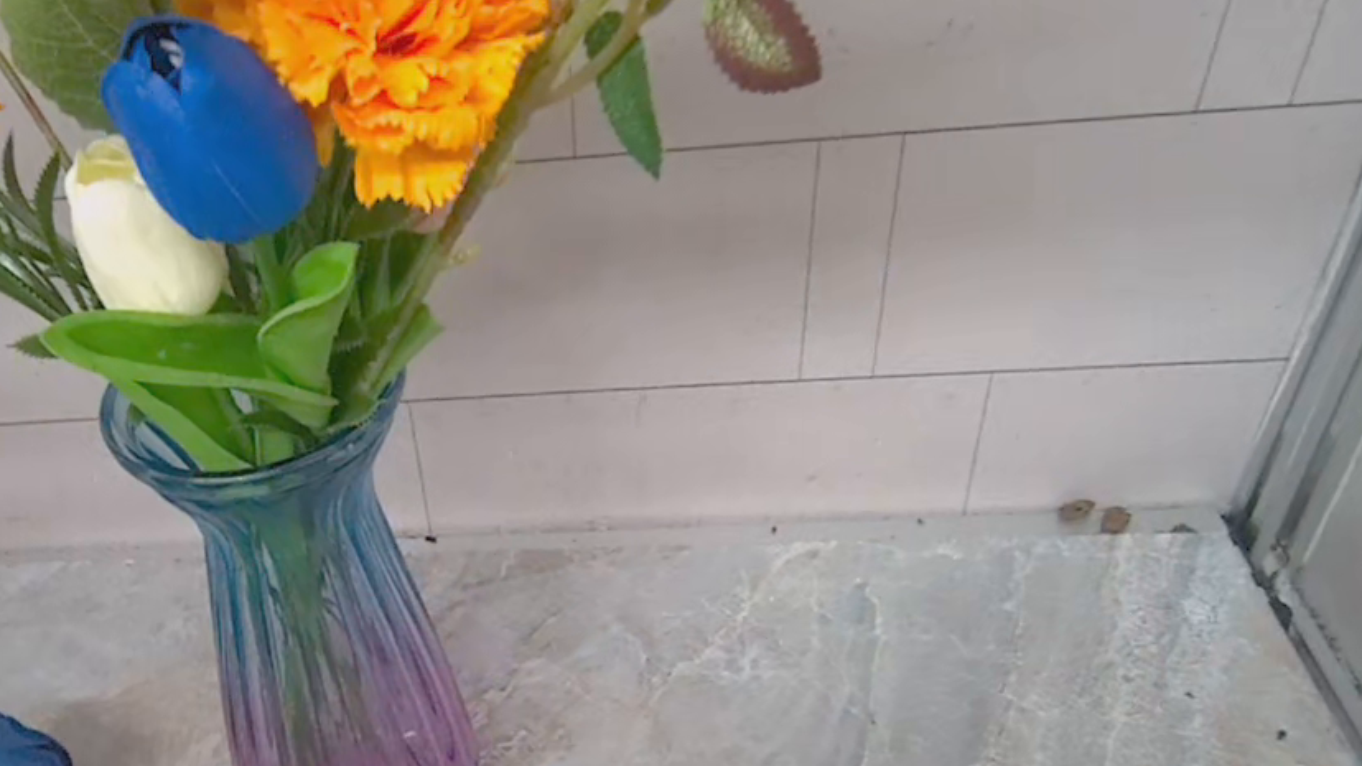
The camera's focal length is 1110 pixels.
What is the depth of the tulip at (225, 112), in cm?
23.8
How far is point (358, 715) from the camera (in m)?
0.434
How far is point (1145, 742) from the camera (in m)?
0.488
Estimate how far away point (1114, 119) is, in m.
0.483
